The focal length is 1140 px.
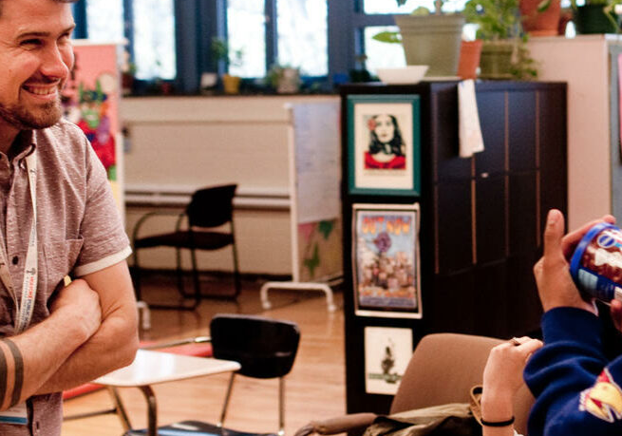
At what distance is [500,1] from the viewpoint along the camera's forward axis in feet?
21.0

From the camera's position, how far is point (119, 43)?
23.9 ft

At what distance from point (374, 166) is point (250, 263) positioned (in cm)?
548

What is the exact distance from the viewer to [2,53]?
176 centimetres

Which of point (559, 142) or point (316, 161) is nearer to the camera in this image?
point (559, 142)

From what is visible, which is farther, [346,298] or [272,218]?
[272,218]

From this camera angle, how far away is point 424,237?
16.8ft

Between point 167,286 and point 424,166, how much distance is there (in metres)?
5.58

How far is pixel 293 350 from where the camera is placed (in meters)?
4.13

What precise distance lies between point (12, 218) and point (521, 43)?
5.17 meters

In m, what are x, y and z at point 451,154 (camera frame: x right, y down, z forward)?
(0.66, -0.30, 5.36)

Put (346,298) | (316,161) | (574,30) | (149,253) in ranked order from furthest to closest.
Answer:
(149,253)
(316,161)
(574,30)
(346,298)

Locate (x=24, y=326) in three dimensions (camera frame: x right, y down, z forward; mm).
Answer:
(-444, 168, 1805)

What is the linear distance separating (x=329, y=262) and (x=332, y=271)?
0.11 metres

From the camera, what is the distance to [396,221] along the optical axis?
5.15 meters

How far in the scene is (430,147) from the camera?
5095 mm

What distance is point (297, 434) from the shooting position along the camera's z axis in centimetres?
332

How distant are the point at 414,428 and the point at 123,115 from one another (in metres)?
8.61

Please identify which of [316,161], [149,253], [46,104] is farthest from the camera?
[149,253]

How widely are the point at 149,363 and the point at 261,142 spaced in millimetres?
6634

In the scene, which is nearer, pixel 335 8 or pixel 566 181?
pixel 566 181

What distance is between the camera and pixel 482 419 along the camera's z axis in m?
2.11

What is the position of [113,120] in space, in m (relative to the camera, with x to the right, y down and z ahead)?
(-1.26, -0.62, 7.40)
